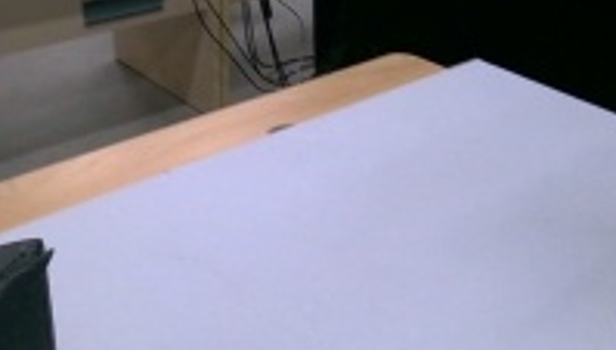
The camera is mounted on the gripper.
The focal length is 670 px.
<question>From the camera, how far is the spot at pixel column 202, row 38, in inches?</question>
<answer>70.8 inches or so.</answer>
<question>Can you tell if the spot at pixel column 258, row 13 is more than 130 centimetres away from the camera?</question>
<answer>yep</answer>
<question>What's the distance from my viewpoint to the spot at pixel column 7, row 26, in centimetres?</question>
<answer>Approximately 141.2 centimetres.</answer>
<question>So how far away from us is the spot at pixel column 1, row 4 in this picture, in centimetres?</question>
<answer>About 138.2 centimetres.</answer>
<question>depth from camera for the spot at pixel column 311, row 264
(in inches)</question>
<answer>16.9 inches, roughly.</answer>
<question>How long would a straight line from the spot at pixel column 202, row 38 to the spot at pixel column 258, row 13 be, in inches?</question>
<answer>Roughly 11.8 inches.</answer>
